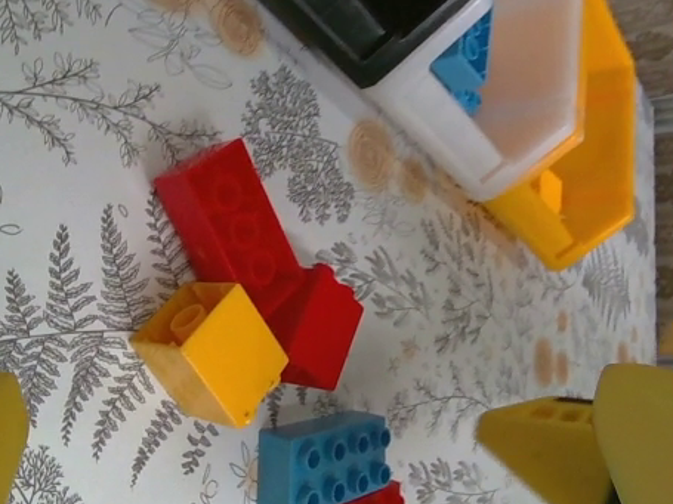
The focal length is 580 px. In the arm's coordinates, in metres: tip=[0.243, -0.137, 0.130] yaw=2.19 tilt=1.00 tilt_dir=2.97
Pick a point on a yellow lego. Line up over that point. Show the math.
Yellow lego: pixel (209, 345)
Where the gripper would land: (15, 349)
Offset right in the picture ≈ 0.049 m
Offset up in the picture ≈ 0.000 m
Picture right, in the arm's axes = (cos(yaw), sin(yaw)) = (cos(2.19), sin(2.19)) = (-0.580, 0.814)
Picture up, in the arm's axes = (-sin(yaw), cos(yaw)) = (-0.814, -0.580)
Move = offset right · picture right + offset up · picture up = 0.049 · (-0.580, 0.814) + 0.000 · (-0.814, -0.580) = (-0.028, 0.040) m
Goal = tip + move = (0.243, -0.137) + (-0.028, 0.040) = (0.215, -0.097) m
Distance to move = √((-0.028)² + 0.040²) = 0.049 m
Lined up already (within 0.02 m)? 0.049 ≥ 0.02, so no
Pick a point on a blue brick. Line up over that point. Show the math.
Blue brick: pixel (324, 463)
Where the gripper would land: (15, 349)
Offset right in the picture ≈ 0.118 m
Offset up in the picture ≈ -0.053 m
Picture right, in the arm's axes = (cos(yaw), sin(yaw)) = (cos(2.19), sin(2.19)) = (-0.580, 0.814)
Picture up, in the arm's axes = (-sin(yaw), cos(yaw)) = (-0.814, -0.580)
Move = offset right · picture right + offset up · picture up = 0.118 · (-0.580, 0.814) + (-0.053) · (-0.814, -0.580) = (-0.025, 0.127) m
Goal = tip + move = (0.243, -0.137) + (-0.025, 0.127) = (0.218, -0.010) m
Distance to move = √((-0.025)² + 0.127²) = 0.129 m
Lined up already (within 0.02 m)? 0.129 ≥ 0.02, so no
